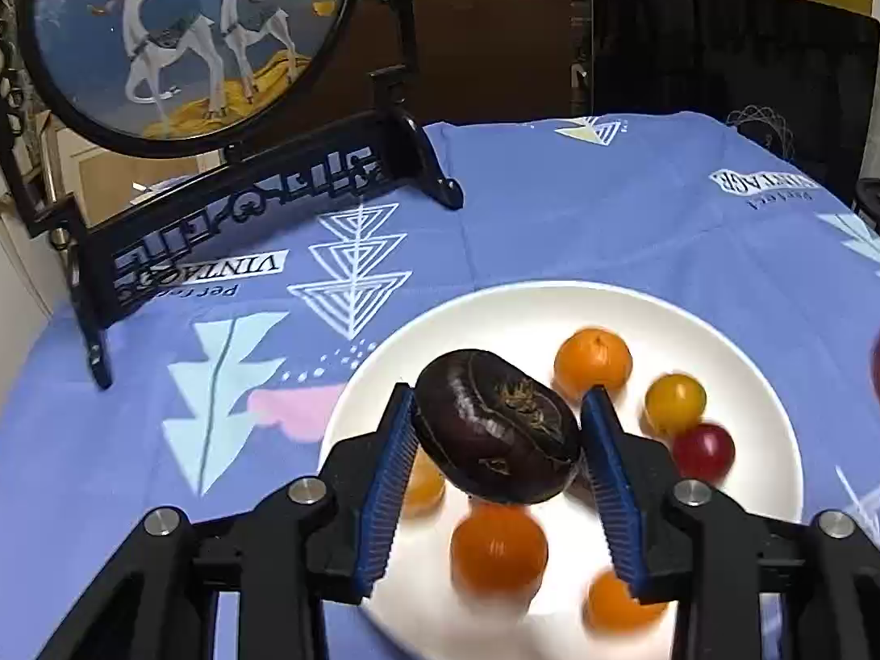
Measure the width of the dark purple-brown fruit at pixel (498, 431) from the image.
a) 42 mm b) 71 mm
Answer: a)
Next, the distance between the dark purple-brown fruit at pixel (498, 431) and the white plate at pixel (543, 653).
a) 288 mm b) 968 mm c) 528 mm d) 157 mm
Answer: d)
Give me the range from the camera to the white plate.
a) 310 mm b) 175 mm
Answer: b)
